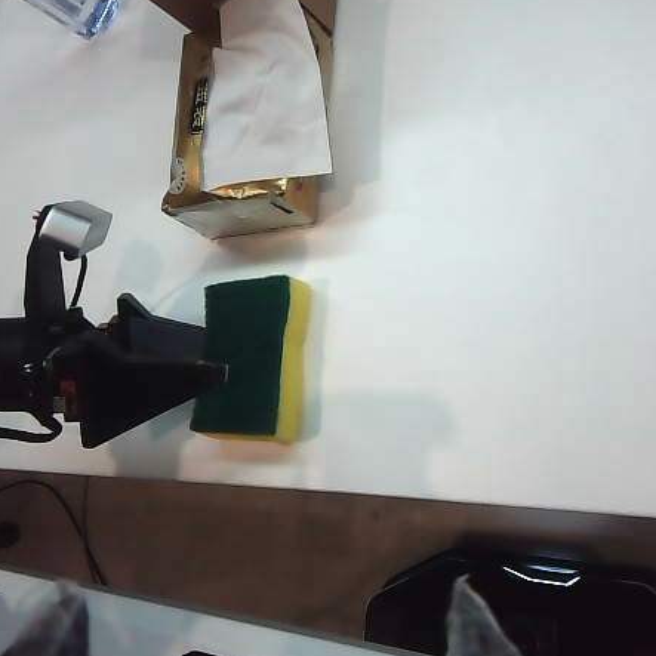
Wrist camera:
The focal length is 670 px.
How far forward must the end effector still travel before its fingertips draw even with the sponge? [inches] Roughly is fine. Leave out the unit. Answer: 12
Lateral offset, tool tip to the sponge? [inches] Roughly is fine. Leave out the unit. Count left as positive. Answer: 2
